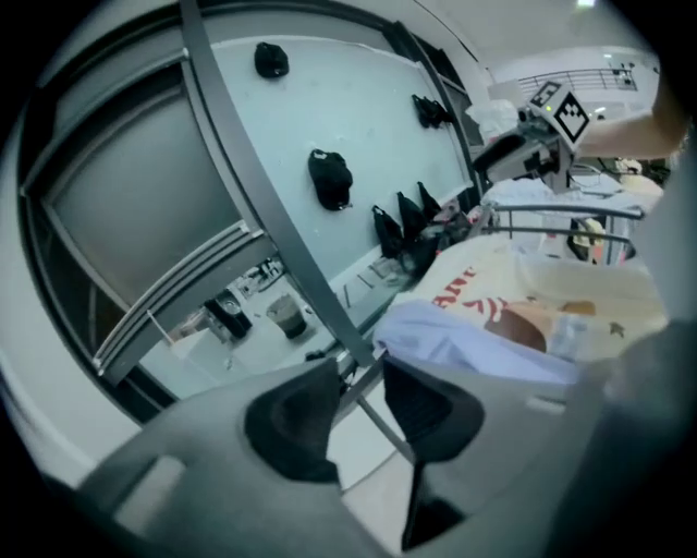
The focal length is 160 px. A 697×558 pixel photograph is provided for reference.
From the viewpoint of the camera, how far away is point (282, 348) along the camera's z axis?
0.765 meters

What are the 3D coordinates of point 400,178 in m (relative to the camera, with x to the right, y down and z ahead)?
(0.243, -0.522, 0.800)

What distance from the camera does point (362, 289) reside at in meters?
0.984

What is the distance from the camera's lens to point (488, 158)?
0.181 m

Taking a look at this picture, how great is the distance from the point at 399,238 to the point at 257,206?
612mm

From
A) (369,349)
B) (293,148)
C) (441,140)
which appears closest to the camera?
(293,148)

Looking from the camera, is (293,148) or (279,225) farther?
(293,148)

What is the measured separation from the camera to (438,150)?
980 millimetres

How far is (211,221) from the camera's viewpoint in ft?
1.610

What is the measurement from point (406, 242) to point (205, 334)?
3.580 ft

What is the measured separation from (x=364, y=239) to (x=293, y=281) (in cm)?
37.0

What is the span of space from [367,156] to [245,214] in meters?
0.600

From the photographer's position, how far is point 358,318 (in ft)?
2.852

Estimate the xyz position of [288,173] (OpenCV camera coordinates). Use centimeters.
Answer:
(-24.1, -36.3, 51.4)

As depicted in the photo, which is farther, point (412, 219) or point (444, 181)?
point (444, 181)

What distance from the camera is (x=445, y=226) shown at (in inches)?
33.84

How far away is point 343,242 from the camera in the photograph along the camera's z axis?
2.218 ft
